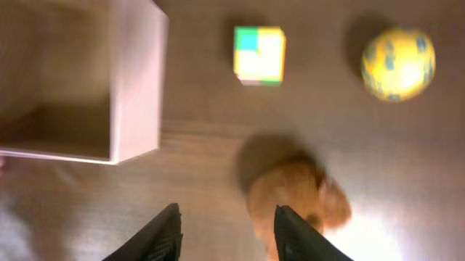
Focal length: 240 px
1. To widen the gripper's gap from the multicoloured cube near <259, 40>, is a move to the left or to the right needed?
Left
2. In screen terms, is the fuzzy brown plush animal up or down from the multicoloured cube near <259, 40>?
Down
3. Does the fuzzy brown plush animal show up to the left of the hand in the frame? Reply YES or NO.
NO
